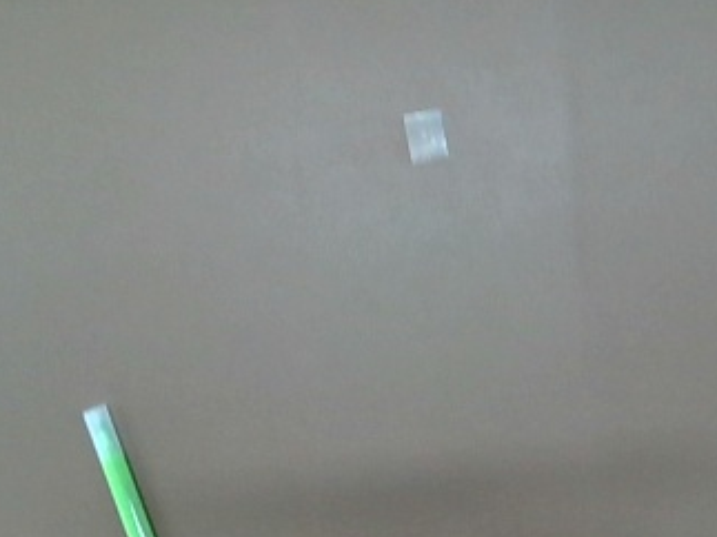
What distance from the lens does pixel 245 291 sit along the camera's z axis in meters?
0.564

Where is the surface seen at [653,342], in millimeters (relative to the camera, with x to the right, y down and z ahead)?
(188, 48, 535)

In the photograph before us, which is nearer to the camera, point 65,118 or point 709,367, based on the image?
point 709,367

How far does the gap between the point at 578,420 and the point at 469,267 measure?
0.395 ft

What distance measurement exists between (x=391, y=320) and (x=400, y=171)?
3.76 inches

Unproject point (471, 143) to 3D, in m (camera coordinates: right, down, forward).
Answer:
(0.073, -0.079, 0.549)

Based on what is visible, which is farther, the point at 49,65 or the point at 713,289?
the point at 49,65

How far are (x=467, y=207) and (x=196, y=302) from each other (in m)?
0.186

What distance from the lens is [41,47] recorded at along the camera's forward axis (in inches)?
22.87

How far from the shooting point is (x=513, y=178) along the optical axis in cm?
54.6

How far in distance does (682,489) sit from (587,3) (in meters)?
0.316

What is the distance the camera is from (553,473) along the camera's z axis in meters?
0.540

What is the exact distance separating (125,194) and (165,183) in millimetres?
27

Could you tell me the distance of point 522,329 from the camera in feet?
1.785

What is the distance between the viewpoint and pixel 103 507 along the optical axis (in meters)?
0.571

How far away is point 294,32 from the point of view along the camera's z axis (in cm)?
56.3

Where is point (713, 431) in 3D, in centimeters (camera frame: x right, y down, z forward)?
(22.7, 10.4, 52.9)

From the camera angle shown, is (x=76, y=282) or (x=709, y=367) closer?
(x=709, y=367)

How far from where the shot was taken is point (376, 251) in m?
0.555

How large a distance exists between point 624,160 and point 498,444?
0.651 feet

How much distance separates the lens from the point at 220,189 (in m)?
0.567
